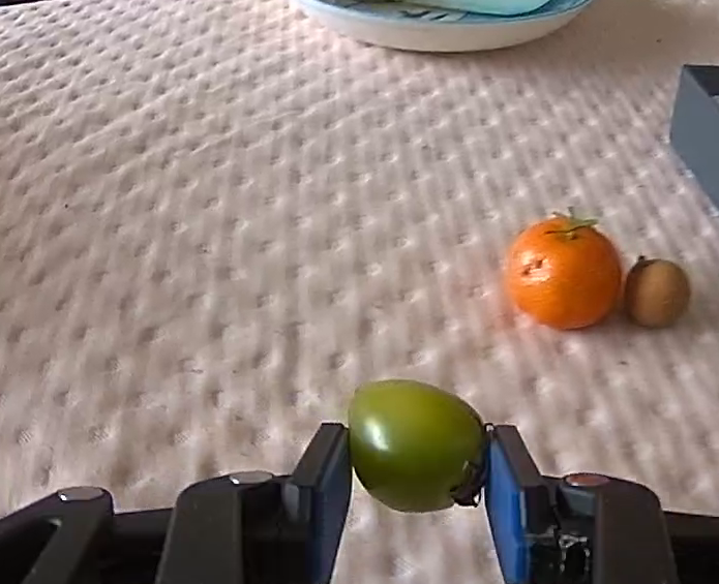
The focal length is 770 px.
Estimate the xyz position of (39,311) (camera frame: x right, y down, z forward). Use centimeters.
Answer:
(-11.7, 0.8, 26.5)

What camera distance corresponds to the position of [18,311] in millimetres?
264

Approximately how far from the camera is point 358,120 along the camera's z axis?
365 mm

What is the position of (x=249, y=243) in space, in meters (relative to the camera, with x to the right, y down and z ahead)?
(-0.042, -0.018, 0.294)

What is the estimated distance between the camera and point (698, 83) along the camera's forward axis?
310mm

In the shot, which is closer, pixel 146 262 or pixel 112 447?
pixel 112 447

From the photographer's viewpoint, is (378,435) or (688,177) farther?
(688,177)

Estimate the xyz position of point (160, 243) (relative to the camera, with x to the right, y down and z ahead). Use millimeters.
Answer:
(-77, -19, 295)

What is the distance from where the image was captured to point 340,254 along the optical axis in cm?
28.8

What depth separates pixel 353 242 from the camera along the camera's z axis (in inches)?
11.58

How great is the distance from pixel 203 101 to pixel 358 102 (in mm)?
79

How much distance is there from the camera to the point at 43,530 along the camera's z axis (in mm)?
90

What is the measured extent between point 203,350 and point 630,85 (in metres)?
0.28

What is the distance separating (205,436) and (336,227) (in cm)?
10.8

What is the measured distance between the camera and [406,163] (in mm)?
335

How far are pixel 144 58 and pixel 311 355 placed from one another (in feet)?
0.83

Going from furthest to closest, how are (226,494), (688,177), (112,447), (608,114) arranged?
(608,114), (688,177), (112,447), (226,494)

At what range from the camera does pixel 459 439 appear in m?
0.14

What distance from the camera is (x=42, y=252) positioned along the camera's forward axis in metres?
0.29

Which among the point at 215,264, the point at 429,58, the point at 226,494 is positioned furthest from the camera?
the point at 429,58

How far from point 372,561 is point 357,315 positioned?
0.09 metres
